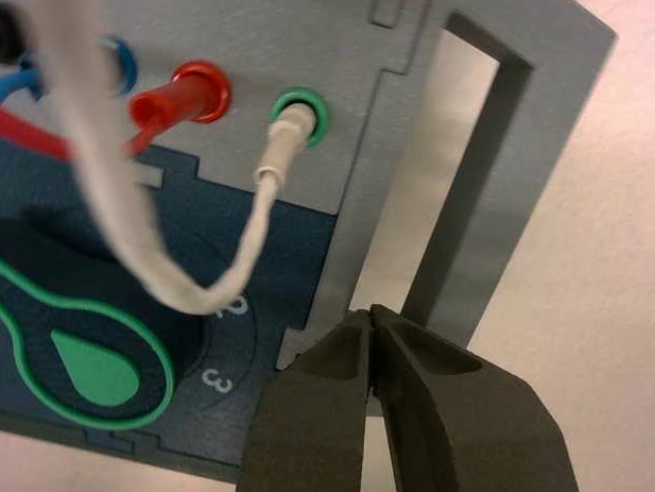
Depth ordering question: pixel 553,192 in front of pixel 28,476 relative to the camera?
Yes.

depth of pixel 547,366 relative to pixel 399,353, how much more
Measure in cm. Leave out the unit.
13.6

So how far away from us is pixel 339,399 in this picture? Measure in cm. Leave out the unit.
7.8

What's the 3D distance pixel 1,477 to pixel 547,366? Measure in cm. Leave out the unit.
34.9

farther from camera: pixel 1,477 than pixel 544,317?
Yes.

Work out how far pixel 339,399 is from pixel 28,476. Measure in cm. Leave out the unit.
32.3

Based on this photo, what's the distance between pixel 544,317 and pixel 553,192? Measure in cm. Leave out the unit.
6.6

